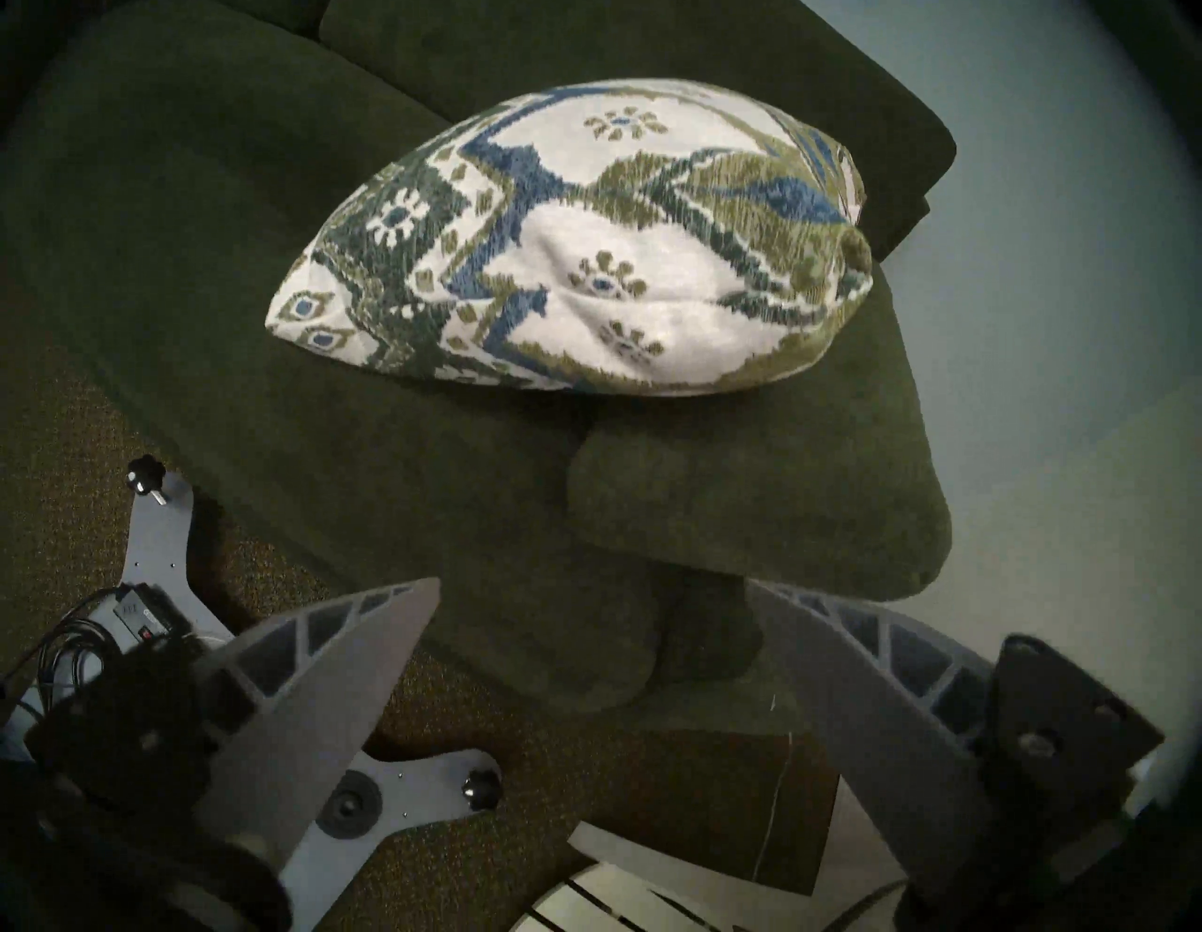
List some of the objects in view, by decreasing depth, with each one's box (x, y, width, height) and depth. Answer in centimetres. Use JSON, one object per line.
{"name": "white slatted object", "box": [512, 863, 222, 69], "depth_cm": 64.1}
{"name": "dark green sofa", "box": [0, 0, 955, 731], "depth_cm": 51.2}
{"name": "patterned throw pillow", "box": [266, 80, 606, 315], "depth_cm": 19.5}

